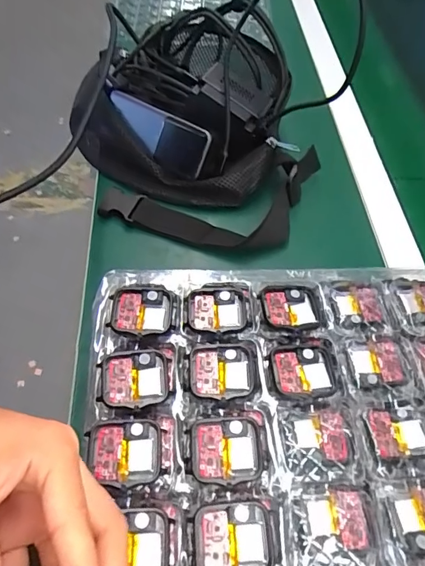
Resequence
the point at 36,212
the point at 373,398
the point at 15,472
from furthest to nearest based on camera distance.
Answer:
1. the point at 36,212
2. the point at 373,398
3. the point at 15,472

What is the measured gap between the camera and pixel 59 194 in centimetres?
140.4

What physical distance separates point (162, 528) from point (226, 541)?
0.037 metres

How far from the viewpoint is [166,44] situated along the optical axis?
1.788ft

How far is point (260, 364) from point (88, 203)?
3.859 feet

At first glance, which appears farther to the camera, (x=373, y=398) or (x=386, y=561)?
(x=373, y=398)

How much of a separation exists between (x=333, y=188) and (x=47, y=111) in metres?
1.256

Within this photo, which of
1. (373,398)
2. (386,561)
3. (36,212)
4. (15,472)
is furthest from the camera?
(36,212)

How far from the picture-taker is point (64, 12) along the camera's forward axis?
4.718ft

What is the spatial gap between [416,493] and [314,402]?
8.2 cm

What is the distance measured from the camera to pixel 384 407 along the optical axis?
303 millimetres

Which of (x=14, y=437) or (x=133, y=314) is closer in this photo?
(x=14, y=437)

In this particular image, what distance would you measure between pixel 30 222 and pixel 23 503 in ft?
3.984

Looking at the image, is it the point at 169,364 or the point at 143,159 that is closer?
the point at 169,364

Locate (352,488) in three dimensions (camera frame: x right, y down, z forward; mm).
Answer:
(86, 126, 276)

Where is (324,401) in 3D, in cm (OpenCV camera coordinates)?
(7.5, 7.9, 29.9)

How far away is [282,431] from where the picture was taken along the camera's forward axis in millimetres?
284

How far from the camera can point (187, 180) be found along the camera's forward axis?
469 mm

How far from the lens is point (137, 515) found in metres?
0.254

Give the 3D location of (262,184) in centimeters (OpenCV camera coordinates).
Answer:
(5.4, -10.5, 47.0)

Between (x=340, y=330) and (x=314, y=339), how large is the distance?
0.022 metres

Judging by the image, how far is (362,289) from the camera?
35.9cm

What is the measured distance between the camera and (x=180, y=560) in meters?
0.249
